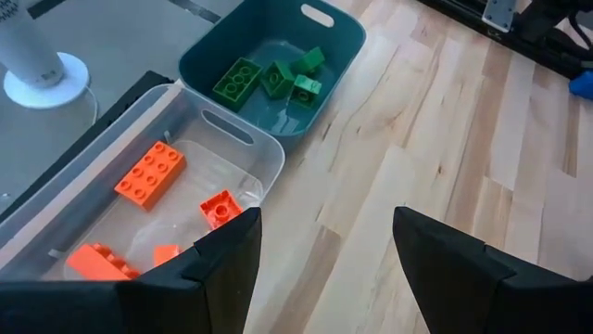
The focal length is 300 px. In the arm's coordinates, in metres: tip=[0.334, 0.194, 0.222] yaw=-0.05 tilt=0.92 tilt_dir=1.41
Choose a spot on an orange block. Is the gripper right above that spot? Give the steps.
Orange block: pixel (145, 185)
Where the gripper would land: (280, 306)
Gap right in the picture ≈ -0.138 m
Gap up in the picture ≈ 0.100 m
Picture right, in the arm's axes = (cos(yaw), sin(yaw)) = (cos(-0.05), sin(-0.05)) = (0.999, -0.050)
Picture up, in the arm's axes = (-sin(yaw), cos(yaw)) = (0.050, 0.999)
Move = gap right × picture right + gap up × picture up = -0.138 × (0.999, -0.050) + 0.100 × (0.050, 0.999) = (-0.133, 0.107) m
Goal = tip + move = (0.334, 0.194) + (-0.133, 0.107) = (0.201, 0.301) m
Distance to move = √((-0.133)² + 0.107²) = 0.171 m
Lined up (within 0.02 m)? 0.171 ≥ 0.02, so no
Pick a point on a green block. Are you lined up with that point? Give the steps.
Green block: pixel (233, 89)
Where the gripper would land: (280, 306)
Gap right in the picture ≈ -0.068 m
Gap up in the picture ≈ 0.234 m
Picture right, in the arm's axes = (cos(yaw), sin(yaw)) = (cos(-0.05), sin(-0.05)) = (0.999, -0.050)
Picture up, in the arm's axes = (-sin(yaw), cos(yaw)) = (0.050, 0.999)
Move = gap right × picture right + gap up × picture up = -0.068 × (0.999, -0.050) + 0.234 × (0.050, 0.999) = (-0.056, 0.237) m
Goal = tip + move = (0.334, 0.194) + (-0.056, 0.237) = (0.278, 0.431) m
Distance to move = √((-0.056)² + 0.237²) = 0.244 m
Lined up (within 0.02 m)? 0.244 ≥ 0.02, so no
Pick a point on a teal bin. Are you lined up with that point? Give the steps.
Teal bin: pixel (266, 32)
Where the gripper would land: (280, 306)
Gap right in the picture ≈ -0.035 m
Gap up in the picture ≈ 0.341 m
Picture right, in the arm's axes = (cos(yaw), sin(yaw)) = (cos(-0.05), sin(-0.05)) = (0.999, -0.050)
Picture up, in the arm's axes = (-sin(yaw), cos(yaw)) = (0.050, 0.999)
Move = gap right × picture right + gap up × picture up = -0.035 × (0.999, -0.050) + 0.341 × (0.050, 0.999) = (-0.018, 0.342) m
Goal = tip + move = (0.334, 0.194) + (-0.018, 0.342) = (0.316, 0.536) m
Distance to move = √((-0.018)² + 0.342²) = 0.342 m
Lined up (within 0.02 m)? 0.342 ≥ 0.02, so no
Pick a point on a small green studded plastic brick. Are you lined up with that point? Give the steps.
Small green studded plastic brick: pixel (276, 78)
Where the gripper would land: (280, 306)
Gap right in the picture ≈ -0.017 m
Gap up in the picture ≈ 0.253 m
Picture right, in the arm's axes = (cos(yaw), sin(yaw)) = (cos(-0.05), sin(-0.05)) = (0.999, -0.050)
Picture up, in the arm's axes = (-sin(yaw), cos(yaw)) = (0.050, 0.999)
Move = gap right × picture right + gap up × picture up = -0.017 × (0.999, -0.050) + 0.253 × (0.050, 0.999) = (-0.004, 0.254) m
Goal = tip + move = (0.334, 0.194) + (-0.004, 0.254) = (0.330, 0.448) m
Distance to move = √((-0.004)² + 0.254²) = 0.254 m
Lined up (within 0.02 m)? 0.254 ≥ 0.02, so no
